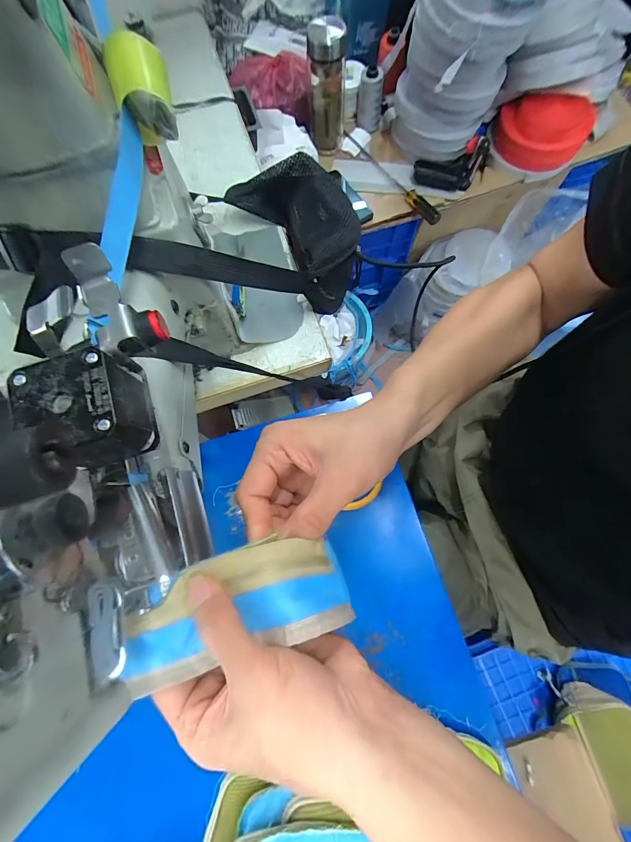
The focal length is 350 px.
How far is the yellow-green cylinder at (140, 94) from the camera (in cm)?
25.2
